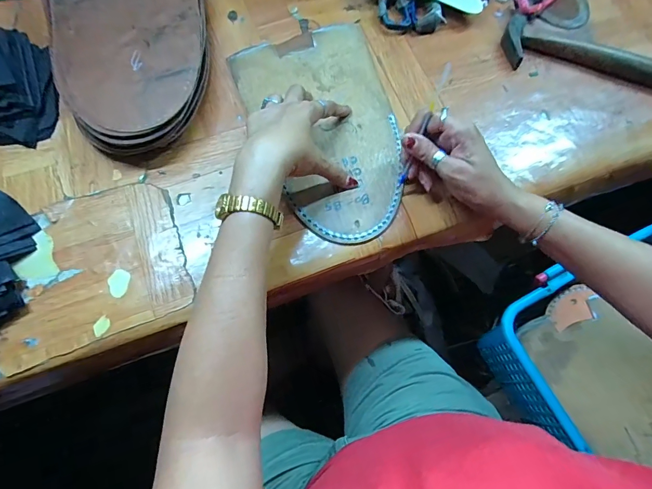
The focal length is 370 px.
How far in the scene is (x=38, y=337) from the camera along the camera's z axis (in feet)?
1.17

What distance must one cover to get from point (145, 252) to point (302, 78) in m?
0.28

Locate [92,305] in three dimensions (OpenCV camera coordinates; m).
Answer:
(-0.229, 0.060, 0.368)

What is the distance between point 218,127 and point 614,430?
612mm

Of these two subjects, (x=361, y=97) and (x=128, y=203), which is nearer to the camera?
(x=128, y=203)

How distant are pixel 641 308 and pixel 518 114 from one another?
249 millimetres

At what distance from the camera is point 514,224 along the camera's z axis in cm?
37.0

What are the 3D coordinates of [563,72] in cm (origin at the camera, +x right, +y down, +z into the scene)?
(30.2, -21.9, 47.7)

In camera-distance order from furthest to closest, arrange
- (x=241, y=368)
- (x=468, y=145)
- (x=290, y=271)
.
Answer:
1. (x=290, y=271)
2. (x=468, y=145)
3. (x=241, y=368)

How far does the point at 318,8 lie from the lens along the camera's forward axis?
0.52m

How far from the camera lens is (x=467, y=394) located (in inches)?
19.35

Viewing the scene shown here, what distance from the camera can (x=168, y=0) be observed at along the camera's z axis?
45.9 centimetres

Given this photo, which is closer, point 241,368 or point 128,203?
point 241,368

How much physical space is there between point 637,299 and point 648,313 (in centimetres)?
1.5

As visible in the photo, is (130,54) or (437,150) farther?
(130,54)

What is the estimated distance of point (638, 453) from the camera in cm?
45.1

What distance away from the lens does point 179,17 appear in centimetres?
45.0

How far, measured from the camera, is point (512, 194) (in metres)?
0.36

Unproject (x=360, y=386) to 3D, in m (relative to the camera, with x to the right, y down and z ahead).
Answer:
(0.048, 0.202, 0.533)

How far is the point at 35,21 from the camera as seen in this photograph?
49.3 centimetres

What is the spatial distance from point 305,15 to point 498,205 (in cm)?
37.7

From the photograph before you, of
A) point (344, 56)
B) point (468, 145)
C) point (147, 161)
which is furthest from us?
point (344, 56)

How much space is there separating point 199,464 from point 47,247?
288 mm
